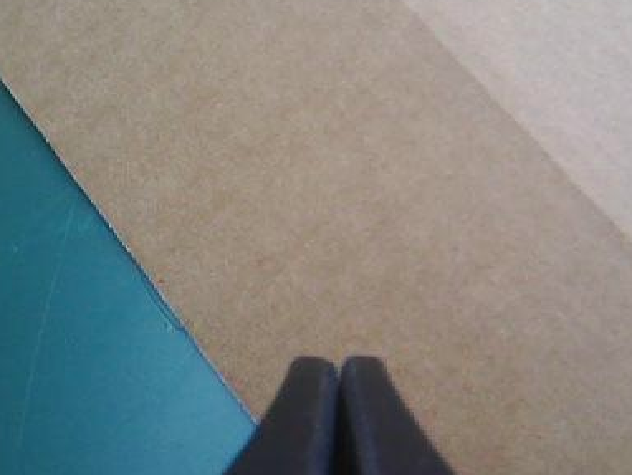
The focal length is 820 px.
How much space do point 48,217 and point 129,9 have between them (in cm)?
6.8

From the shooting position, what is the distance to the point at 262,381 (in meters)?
0.216

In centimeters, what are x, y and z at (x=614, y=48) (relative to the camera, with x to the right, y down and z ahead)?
(8.8, -5.6, 24.0)

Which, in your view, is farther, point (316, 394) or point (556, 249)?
point (556, 249)

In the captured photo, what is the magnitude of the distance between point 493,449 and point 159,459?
85mm

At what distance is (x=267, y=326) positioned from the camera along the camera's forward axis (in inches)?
8.64

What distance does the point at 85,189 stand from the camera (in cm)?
23.1

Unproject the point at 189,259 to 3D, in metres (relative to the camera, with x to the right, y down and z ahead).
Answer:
(-0.035, 0.006, 0.225)

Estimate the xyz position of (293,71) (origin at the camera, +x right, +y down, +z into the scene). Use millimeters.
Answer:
(-7, -49, 239)

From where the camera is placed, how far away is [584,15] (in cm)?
24.3

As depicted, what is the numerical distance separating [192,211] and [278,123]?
35 millimetres

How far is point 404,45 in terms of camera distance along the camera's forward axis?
0.791 ft

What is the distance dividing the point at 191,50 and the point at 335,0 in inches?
1.81

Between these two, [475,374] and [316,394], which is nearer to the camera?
[316,394]

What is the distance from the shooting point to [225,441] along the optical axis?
0.212 m

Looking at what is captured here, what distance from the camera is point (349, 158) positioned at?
9.13 inches

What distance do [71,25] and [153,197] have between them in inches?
2.39

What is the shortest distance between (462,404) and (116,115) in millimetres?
126

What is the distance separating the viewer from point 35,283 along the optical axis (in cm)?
22.4

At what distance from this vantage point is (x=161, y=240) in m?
0.227
